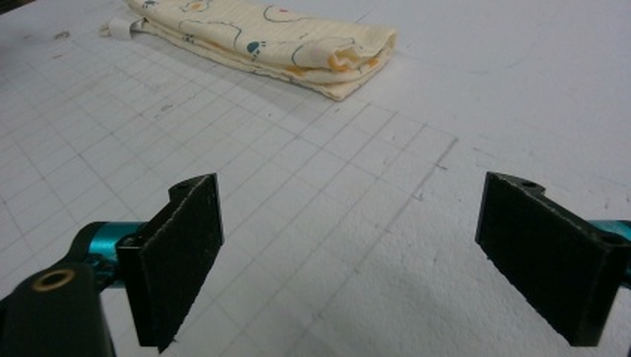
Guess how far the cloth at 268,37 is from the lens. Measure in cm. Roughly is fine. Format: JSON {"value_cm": 24}
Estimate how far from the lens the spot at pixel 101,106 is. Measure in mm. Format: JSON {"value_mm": 250}
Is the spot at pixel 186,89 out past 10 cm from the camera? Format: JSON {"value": true}
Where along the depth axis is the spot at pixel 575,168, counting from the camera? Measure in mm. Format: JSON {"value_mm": 152}
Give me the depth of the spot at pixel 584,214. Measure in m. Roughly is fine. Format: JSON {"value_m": 0.14}
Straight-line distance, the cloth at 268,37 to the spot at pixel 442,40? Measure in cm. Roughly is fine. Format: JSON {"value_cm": 13}
